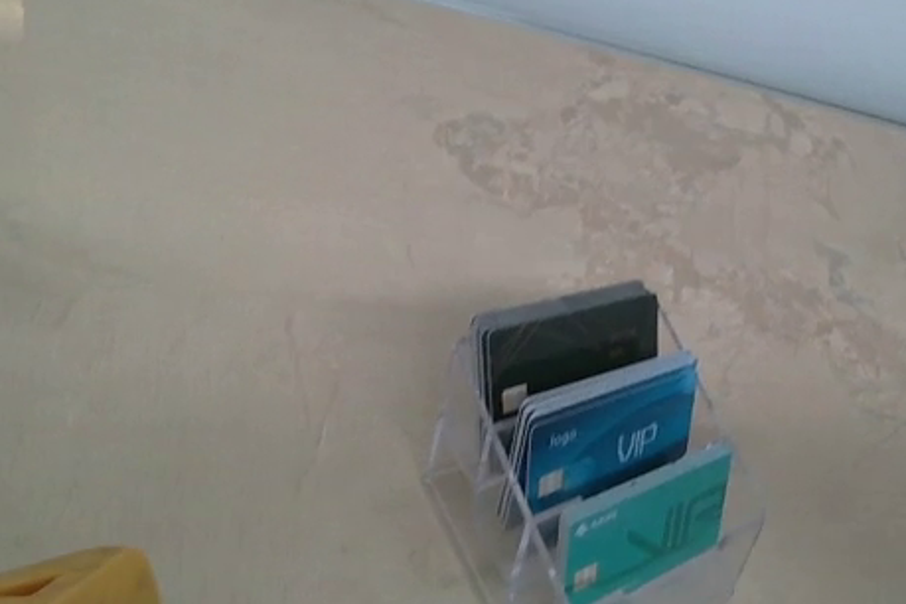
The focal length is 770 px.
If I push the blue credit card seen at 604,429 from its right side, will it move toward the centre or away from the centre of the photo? Toward the centre.
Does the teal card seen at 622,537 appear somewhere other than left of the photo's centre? Yes.
